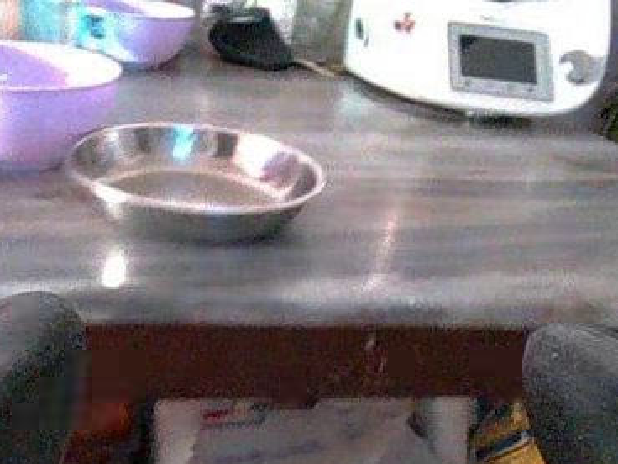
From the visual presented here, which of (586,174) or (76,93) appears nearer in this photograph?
(76,93)

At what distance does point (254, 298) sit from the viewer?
0.341 metres

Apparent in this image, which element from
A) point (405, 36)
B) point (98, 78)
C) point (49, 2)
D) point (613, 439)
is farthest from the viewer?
point (405, 36)

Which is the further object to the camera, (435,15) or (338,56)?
(338,56)

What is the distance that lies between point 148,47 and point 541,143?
1.379 ft

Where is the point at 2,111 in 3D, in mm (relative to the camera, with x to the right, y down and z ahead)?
(-176, -69, 386)

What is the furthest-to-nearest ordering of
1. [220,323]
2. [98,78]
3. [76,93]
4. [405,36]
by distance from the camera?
[405,36] > [98,78] > [76,93] > [220,323]

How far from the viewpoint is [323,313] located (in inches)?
13.67

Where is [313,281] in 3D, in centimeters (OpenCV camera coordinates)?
(0.2, 2.7, 36.2)

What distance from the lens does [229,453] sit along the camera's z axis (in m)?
0.843

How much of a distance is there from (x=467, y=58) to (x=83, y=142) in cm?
47.1

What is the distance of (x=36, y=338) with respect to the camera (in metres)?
0.082

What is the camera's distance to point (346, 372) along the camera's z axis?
37.4cm

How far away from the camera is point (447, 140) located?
668 millimetres

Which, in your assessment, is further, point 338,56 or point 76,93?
point 338,56

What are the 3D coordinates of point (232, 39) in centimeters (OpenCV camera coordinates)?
(-9.4, -23.3, 84.9)

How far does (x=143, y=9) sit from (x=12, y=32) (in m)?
0.279

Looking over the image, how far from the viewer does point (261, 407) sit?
92.2 centimetres

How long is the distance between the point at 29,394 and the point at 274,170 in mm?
385

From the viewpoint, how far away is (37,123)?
1.306 ft

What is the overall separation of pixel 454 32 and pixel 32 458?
2.429ft

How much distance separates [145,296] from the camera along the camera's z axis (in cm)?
32.6

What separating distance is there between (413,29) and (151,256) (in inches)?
19.07
